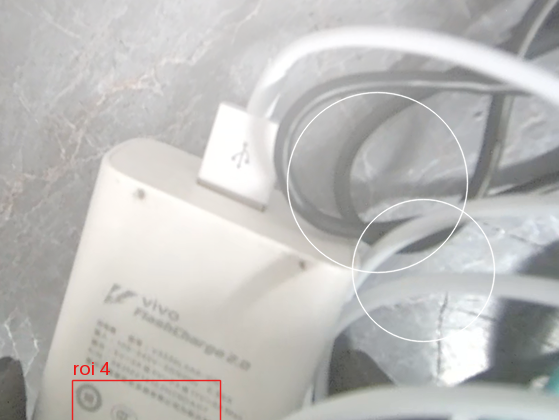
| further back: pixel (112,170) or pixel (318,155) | pixel (318,155) |
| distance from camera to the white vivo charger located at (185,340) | 3.1 inches |
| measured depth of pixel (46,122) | 3.8 inches |
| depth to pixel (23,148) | 3.8 inches |
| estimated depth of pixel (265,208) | 3.2 inches |
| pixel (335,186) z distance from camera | 3.8 inches |
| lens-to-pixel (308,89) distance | 3.6 inches |
